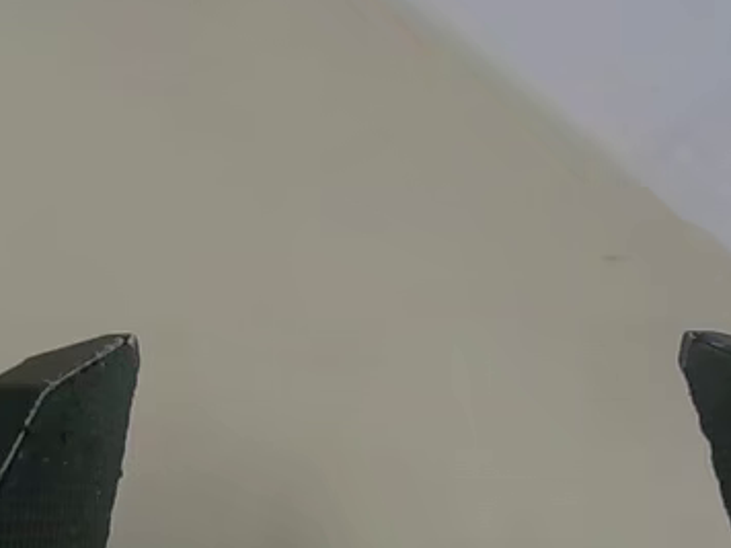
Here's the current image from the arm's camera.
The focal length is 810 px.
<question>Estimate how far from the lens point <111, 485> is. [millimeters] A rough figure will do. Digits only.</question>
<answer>89</answer>
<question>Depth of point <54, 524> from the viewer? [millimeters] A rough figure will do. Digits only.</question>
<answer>72</answer>
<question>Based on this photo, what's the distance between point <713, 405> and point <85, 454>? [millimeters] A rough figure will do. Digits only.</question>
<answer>71</answer>
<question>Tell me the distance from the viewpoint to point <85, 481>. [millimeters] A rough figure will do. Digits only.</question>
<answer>81</answer>
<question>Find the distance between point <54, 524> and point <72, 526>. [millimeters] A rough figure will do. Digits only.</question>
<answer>4</answer>
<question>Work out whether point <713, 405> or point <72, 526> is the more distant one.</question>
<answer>point <713, 405></answer>
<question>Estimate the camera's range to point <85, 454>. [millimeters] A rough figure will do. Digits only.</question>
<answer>82</answer>
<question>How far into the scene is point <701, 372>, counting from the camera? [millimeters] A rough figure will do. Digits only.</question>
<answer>100</answer>
